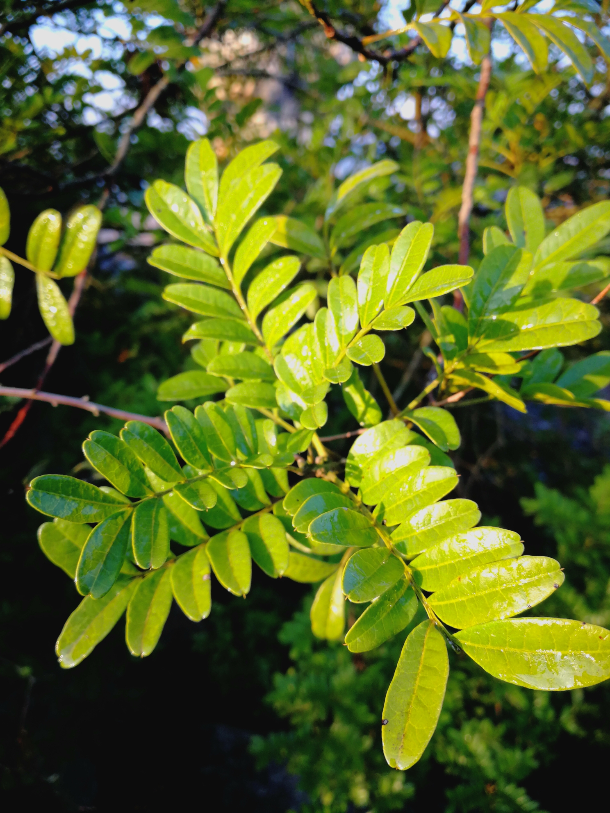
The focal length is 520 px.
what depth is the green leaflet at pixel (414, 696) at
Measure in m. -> 0.098
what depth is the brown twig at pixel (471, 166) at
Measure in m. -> 0.203
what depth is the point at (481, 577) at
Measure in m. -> 0.103
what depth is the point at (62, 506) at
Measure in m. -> 0.113
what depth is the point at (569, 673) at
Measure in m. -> 0.091
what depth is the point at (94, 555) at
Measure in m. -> 0.111
